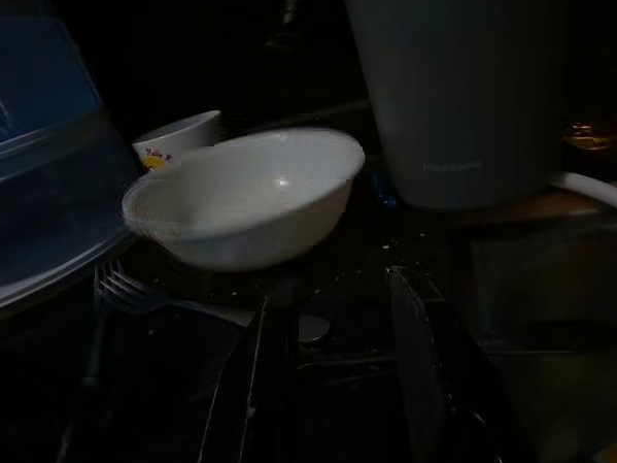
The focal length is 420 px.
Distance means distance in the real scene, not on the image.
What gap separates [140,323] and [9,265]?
6.83 inches

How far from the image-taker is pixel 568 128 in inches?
11.05

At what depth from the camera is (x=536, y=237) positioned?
0.264 meters

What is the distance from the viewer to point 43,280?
324 millimetres

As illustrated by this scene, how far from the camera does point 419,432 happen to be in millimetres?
78

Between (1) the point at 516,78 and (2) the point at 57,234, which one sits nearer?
(1) the point at 516,78

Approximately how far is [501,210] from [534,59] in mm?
98

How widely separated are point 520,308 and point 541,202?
3.18 inches

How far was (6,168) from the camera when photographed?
302mm

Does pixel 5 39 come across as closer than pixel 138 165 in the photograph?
Yes

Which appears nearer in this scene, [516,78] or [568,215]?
[516,78]

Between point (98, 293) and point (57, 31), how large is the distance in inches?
9.08

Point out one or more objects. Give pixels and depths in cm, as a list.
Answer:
- white bowl [246,198]: 32.5 cm

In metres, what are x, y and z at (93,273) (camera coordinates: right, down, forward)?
(-0.173, 0.034, 0.336)

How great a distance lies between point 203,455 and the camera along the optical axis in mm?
60

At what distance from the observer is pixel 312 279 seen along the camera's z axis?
23.7 cm

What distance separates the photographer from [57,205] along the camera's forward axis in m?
0.345

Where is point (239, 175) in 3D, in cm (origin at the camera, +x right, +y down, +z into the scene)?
(-5.5, -4.5, 33.5)
